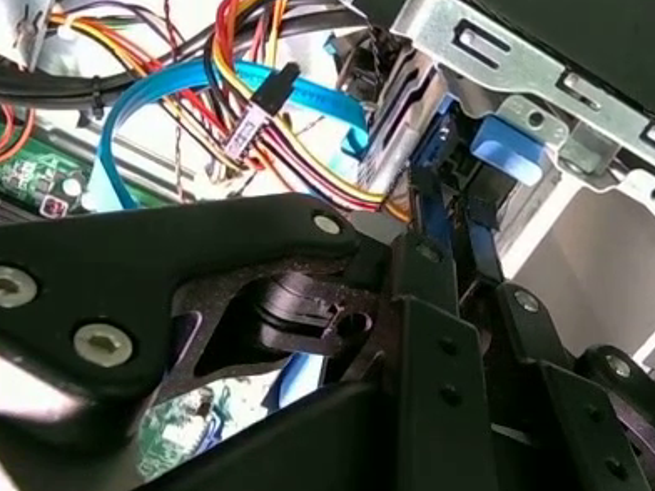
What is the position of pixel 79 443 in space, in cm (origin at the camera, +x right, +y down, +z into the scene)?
(-2.6, 2.1, 7.1)

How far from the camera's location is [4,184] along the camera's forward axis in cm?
32.3

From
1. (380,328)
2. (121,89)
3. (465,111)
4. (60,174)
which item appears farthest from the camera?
(60,174)

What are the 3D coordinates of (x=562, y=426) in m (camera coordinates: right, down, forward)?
(0.031, 0.024, 0.085)

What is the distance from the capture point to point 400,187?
16.2cm

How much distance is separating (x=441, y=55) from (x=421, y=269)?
47 mm

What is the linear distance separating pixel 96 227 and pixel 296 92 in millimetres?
119

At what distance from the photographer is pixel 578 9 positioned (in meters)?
0.123

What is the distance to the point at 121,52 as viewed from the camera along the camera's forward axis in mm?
232

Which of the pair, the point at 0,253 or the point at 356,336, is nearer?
the point at 0,253

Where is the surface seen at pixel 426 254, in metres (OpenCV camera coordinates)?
(0.018, 0.002, 0.121)

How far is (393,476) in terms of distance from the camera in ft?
0.225

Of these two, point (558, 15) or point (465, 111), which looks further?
point (465, 111)

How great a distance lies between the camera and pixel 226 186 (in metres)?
0.314

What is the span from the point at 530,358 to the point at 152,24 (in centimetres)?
22.2

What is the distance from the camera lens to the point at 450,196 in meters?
0.157

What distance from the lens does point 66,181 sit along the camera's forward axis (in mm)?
315

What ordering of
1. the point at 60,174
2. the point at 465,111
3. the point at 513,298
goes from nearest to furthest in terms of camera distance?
the point at 513,298 → the point at 465,111 → the point at 60,174

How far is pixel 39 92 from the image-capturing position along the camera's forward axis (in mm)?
244

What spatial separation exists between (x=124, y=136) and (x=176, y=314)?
249 millimetres

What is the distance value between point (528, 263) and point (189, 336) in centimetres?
23.8

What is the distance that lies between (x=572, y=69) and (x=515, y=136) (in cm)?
2.2

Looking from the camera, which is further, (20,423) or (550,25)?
(550,25)
